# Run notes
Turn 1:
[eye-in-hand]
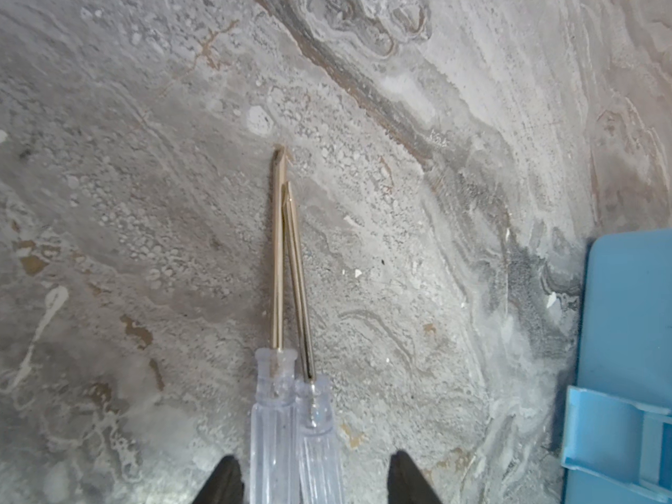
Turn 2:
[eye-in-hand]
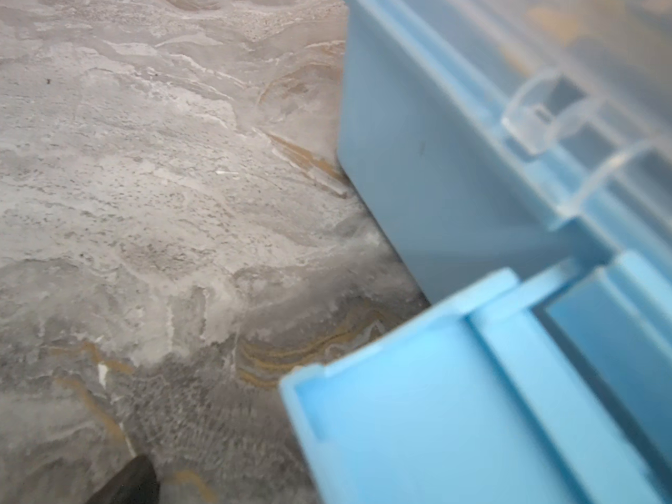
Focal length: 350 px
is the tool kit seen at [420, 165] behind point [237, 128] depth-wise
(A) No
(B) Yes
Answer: (A) No
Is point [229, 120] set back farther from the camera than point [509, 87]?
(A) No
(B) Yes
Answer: (B) Yes
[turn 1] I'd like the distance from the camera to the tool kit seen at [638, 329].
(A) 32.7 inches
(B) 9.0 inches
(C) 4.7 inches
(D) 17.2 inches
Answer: (B) 9.0 inches
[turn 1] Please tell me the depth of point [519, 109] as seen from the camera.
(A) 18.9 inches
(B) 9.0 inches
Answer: (B) 9.0 inches
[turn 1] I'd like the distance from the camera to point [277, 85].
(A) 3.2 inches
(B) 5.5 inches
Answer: (B) 5.5 inches
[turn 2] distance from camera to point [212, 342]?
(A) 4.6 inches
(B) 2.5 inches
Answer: (A) 4.6 inches
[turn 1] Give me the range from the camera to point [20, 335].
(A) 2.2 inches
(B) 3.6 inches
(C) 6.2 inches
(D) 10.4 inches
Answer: (B) 3.6 inches
